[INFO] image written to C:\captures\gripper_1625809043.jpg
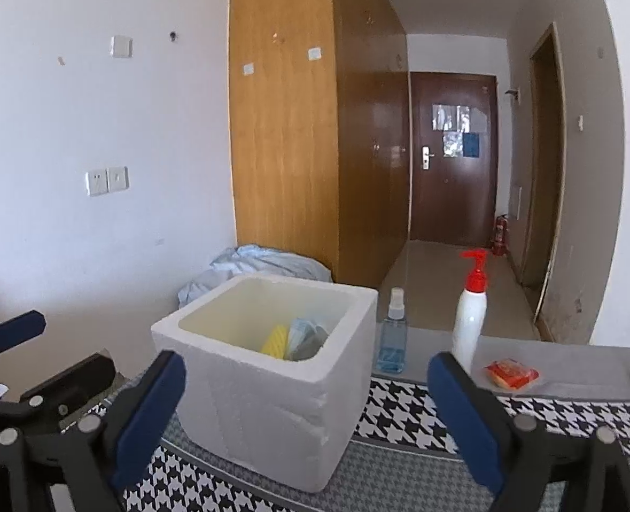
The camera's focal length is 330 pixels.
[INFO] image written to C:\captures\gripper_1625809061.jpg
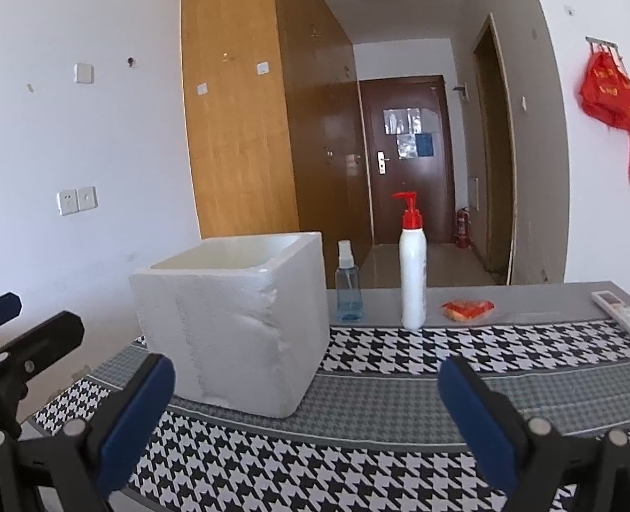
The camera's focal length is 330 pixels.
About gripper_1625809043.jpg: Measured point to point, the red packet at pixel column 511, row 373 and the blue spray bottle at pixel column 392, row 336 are 7.6 in apart.
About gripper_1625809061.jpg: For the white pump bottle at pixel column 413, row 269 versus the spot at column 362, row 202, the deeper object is the spot at column 362, row 202.
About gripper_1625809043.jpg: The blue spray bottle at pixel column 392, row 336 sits 17.8 in from the camera.
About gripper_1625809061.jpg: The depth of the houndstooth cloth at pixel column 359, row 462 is 9.6 in.
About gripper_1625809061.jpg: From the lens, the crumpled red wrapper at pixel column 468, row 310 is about 17.8 in away.
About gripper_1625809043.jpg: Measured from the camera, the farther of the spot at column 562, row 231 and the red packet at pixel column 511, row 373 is the spot at column 562, row 231.
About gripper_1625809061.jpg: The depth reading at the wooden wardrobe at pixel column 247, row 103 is 58.1 in.
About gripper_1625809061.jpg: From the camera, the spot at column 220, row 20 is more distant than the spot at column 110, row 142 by 9.7 in.
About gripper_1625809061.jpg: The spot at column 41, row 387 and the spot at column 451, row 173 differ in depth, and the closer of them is the spot at column 41, row 387.
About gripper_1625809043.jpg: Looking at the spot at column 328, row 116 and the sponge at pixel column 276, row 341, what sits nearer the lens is the sponge at pixel column 276, row 341.
